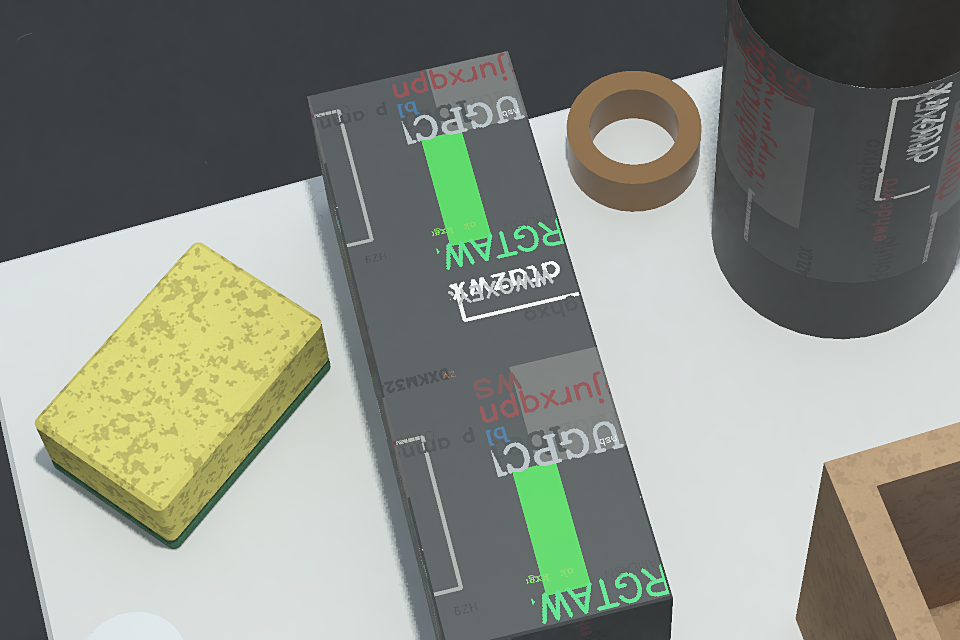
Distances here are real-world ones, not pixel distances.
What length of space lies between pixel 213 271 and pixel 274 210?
0.192ft

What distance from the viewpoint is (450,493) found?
744 mm

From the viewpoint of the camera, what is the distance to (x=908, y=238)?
0.788m

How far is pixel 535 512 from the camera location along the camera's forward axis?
740mm

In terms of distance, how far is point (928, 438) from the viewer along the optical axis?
691 millimetres

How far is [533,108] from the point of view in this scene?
1682 millimetres

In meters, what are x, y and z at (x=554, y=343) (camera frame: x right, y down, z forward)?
(0.024, 0.007, 0.768)

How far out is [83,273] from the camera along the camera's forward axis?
87.0cm

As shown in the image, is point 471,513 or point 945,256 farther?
point 945,256

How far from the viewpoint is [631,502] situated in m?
0.740

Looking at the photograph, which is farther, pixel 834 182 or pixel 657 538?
pixel 657 538

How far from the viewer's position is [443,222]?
0.791 m

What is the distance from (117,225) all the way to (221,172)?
0.080m

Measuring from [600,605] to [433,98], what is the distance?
0.625 ft

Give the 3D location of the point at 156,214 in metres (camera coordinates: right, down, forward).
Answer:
(-0.221, -0.072, 1.655)

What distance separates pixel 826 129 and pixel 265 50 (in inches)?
40.40

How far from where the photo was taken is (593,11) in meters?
1.719

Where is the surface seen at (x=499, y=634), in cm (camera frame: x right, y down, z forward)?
(0.6, 9.4, 72.1)

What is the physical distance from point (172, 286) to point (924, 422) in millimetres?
261

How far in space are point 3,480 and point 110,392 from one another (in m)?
0.782

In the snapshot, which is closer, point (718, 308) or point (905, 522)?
point (905, 522)
